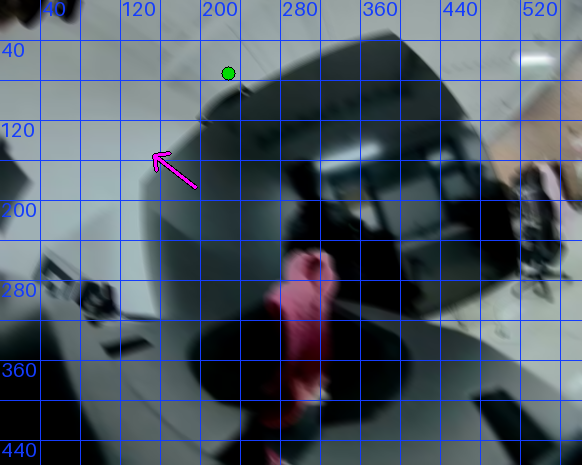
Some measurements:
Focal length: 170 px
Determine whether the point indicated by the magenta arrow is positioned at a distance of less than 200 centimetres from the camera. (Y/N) Y
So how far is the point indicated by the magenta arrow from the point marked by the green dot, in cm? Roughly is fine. 107 centimetres
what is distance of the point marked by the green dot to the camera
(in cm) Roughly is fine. 113 centimetres
